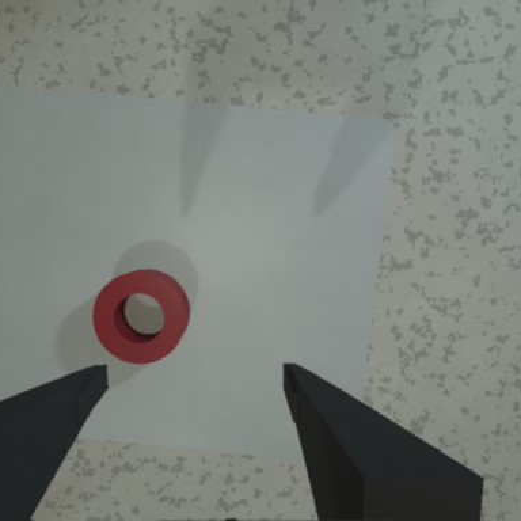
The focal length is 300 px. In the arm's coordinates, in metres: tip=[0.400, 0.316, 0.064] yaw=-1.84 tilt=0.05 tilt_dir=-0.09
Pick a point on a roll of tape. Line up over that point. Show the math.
Roll of tape: pixel (124, 333)
Going straight down, the gripper lands at: (209, 326)
Error right in the picture ≈ -0.055 m
Error up in the picture ≈ 0.000 m
Picture right, in the arm's axes = (cos(yaw), sin(yaw)) = (cos(-1.84), sin(-1.84)) = (-0.266, -0.964)
Picture up, in the arm's axes = (-sin(yaw), cos(yaw)) = (0.964, -0.266)
Move = error right × picture right + error up × picture up = -0.055 × (-0.266, -0.964) + 0.000 × (0.964, -0.266) = (0.015, 0.053) m
Goal = tip + move = (0.400, 0.316) + (0.015, 0.053) = (0.415, 0.369) m
Distance to move = √(0.015² + 0.053²) = 0.055 m
Lined up to begin with (within 0.02 m)? 0.055 ≥ 0.02, so no
